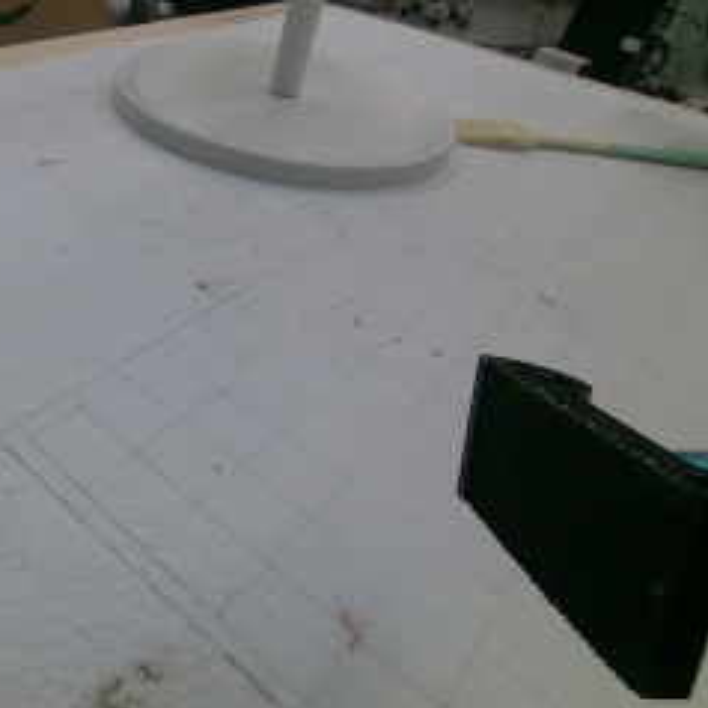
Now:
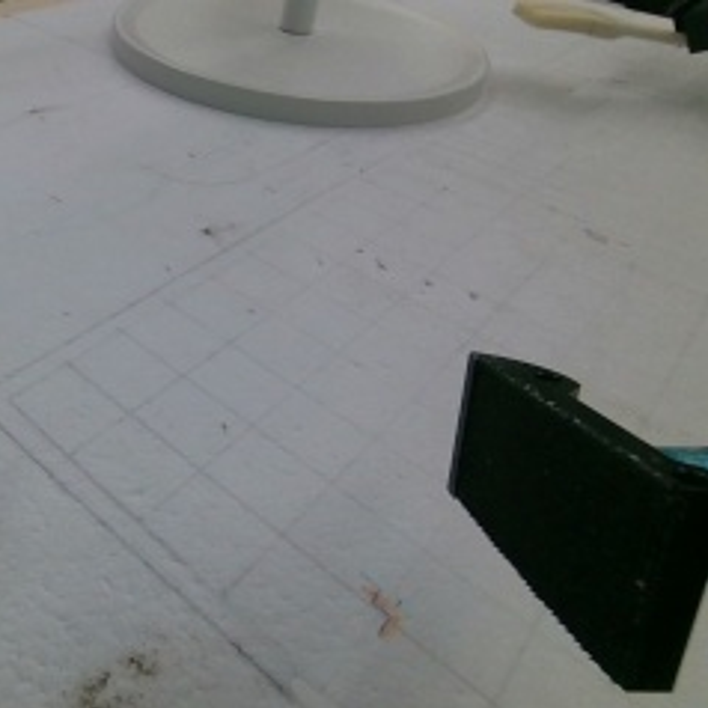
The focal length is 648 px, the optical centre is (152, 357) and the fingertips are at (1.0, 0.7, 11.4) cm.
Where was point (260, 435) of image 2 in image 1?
[249, 475]
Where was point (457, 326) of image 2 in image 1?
[422, 380]
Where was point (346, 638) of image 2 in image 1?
[321, 652]
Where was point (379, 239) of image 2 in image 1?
[355, 297]
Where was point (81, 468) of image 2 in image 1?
[94, 500]
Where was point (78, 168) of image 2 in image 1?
[85, 220]
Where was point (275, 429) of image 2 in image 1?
[262, 470]
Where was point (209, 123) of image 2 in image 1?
[204, 180]
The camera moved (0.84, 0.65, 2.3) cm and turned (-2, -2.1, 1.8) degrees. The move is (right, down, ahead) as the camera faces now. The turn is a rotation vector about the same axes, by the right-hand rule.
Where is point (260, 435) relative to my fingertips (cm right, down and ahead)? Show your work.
Same point in image 1: (249, 475)
Lens distortion: small
With the camera's turn undone = (249, 475) rotated by (2, 2.1, -1.8) degrees = (276, 449)
Shift in x = 276 - 260 = 16 px
Pixels from centre = 276 - 152 = 124 px
Depth = (focal length · move right - pixels from centre · move ahead) / shift = (648 · 0.84 - 124 · 2.3) / 16 = (544.32 - 285.2) / 16 = 259.12 / 16 = 16.2 cm
Right of the camera = (x - centre x) · depth / focal length = (260 - 152) · 16.2 / 648 = 2.7 cm
Down from the camera = (y - centre y) · depth / focal length = (435 - 357) · 16.2 / 648 = 1.9 cm
Offset = (right, down, depth) - fingertips = (2.7, 1.9, 16.2) - (1.0, 0.7, 11.4) = (1.7, 1.2, 4.8) cm
Between the fingers? no
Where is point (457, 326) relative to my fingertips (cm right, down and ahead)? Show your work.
Same point in image 1: (422, 380)
Lens distortion: small
With the camera's turn undone = (422, 380) rotated by (2, 2.1, -1.8) degrees = (450, 349)
Shift in y = 349 - 326 = 23 px
Pixels from centre = 349 - 357 = -8 px
Depth = (focal length · move down - pixels from centre · move ahead) / shift = (648 · 0.65 - (-8) · 2.3) / 23 = (421.2 - (-18.4)) / 23 = 439.6 / 23 = 19.1 cm
Right of the camera = (x - centre x) · depth / focal length = (457 - 152) · 19.1 / 648 = 9.0 cm
Down from the camera = (y - centre y) · depth / focal length = (326 - 357) · 19.1 / 648 = -0.9 cm
Offset = (right, down, depth) - fingertips = (9.0, -0.9, 19.1) - (1.0, 0.7, 11.4) = (8.0, -1.6, 7.7) cm
Between the fingers? no
